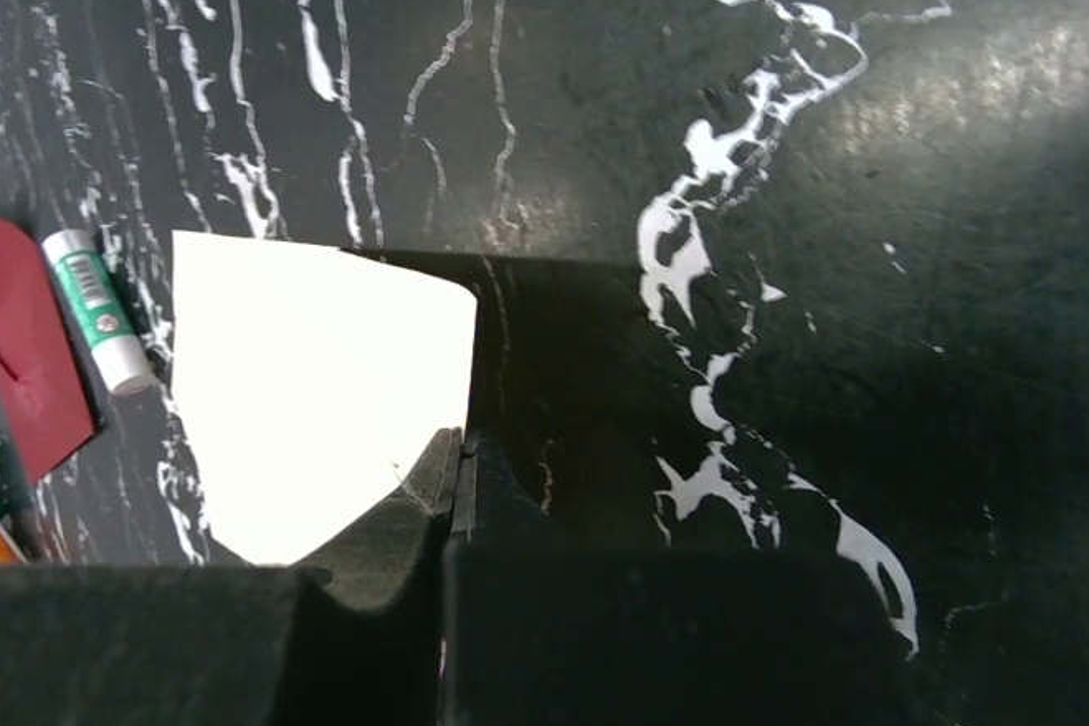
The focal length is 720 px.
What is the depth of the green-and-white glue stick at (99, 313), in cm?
34.1
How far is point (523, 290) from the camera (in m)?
0.179
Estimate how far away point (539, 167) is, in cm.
16.8
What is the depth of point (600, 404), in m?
0.171
